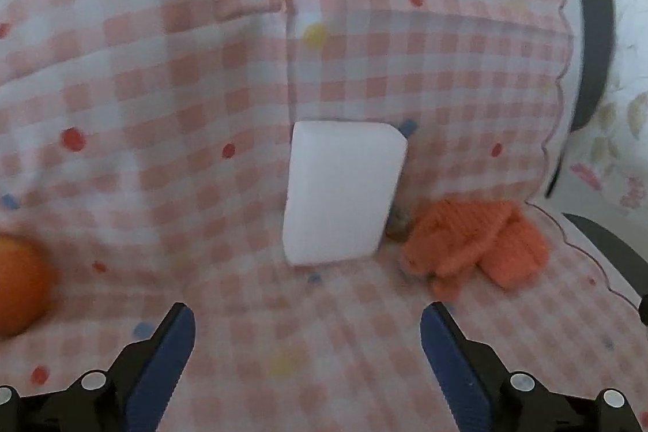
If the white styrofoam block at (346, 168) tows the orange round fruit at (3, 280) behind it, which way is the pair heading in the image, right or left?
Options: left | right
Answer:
right
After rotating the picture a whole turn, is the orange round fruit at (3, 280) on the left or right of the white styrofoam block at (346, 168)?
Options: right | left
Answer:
left
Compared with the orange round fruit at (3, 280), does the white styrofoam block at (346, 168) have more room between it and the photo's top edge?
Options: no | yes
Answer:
no
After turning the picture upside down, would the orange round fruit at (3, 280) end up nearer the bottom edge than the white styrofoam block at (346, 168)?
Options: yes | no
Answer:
no
